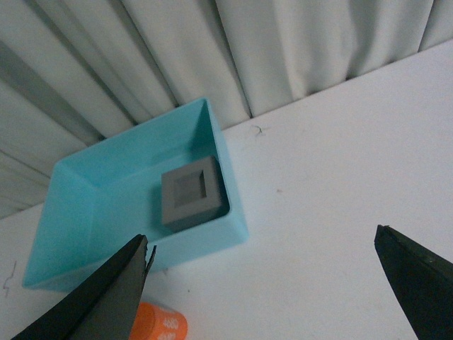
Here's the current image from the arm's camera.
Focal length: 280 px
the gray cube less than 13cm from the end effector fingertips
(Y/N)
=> N.
